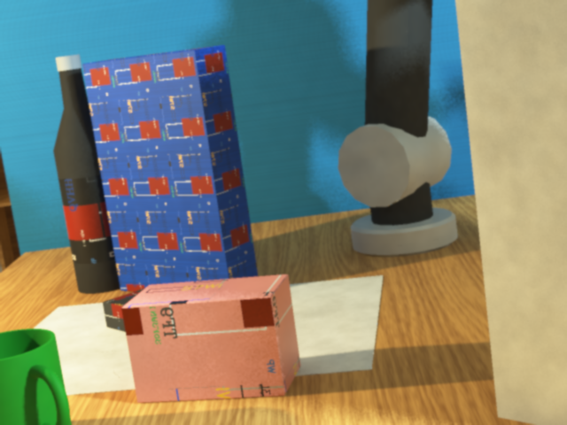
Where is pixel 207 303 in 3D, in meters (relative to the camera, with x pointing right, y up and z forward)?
(-0.063, -0.076, 0.845)

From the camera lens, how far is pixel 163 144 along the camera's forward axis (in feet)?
3.890

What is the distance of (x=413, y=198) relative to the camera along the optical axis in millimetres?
1282

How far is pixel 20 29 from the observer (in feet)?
5.176

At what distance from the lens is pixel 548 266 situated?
0.690 metres

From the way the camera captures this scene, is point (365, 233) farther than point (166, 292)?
Yes

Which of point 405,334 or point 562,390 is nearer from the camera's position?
point 562,390

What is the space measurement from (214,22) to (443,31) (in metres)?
0.354

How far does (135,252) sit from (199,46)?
44.9 centimetres

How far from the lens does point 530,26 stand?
2.160ft

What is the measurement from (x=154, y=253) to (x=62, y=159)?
0.557ft

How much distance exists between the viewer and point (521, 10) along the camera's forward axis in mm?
660

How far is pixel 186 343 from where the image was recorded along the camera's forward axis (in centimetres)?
85.7

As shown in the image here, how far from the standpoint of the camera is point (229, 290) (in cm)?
86.8

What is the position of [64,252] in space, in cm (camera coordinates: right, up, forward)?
(-34.4, -6.3, 158.6)

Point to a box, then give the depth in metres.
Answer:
[213,339], 0.851 metres

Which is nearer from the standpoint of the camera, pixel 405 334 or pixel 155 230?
pixel 405 334

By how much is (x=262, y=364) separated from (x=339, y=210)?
0.793 metres
